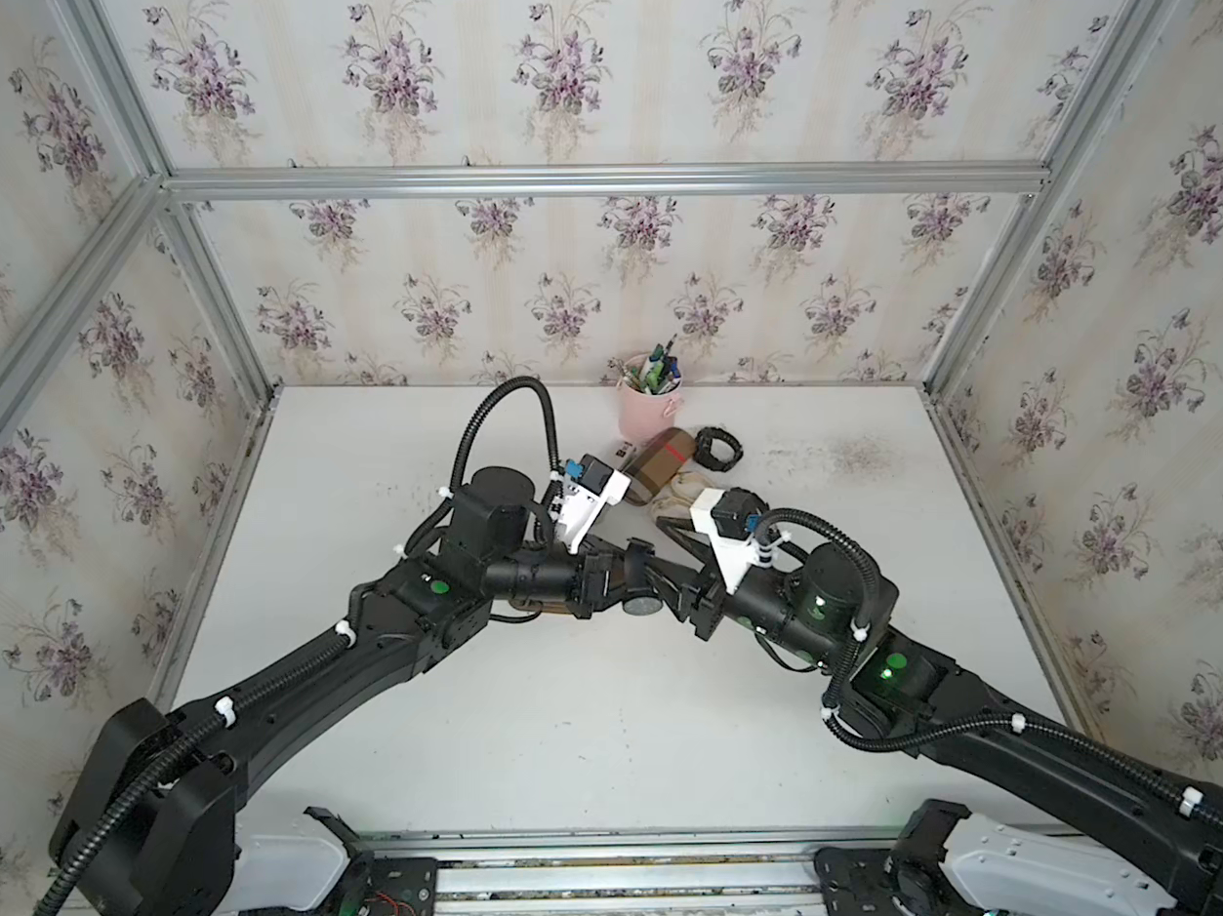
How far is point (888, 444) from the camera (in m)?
1.145
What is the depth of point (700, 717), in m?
0.867
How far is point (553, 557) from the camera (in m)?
0.662
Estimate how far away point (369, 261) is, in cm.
107.5
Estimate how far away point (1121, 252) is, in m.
0.879
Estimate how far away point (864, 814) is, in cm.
80.4
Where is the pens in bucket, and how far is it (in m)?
(660, 373), 1.072 m
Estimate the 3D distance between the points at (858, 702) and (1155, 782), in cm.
18.4
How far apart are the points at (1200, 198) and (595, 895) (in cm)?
99.0
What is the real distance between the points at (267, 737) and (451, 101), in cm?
77.8
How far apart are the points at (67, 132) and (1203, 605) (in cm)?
135.5
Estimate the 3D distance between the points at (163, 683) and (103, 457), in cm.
31.1
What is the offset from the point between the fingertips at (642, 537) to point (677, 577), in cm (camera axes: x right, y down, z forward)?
2.6, 2.7, -6.4
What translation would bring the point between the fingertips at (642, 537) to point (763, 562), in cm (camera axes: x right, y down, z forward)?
9.5, 1.0, -8.9
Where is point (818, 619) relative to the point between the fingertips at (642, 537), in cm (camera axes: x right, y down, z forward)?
12.8, 5.0, -13.2
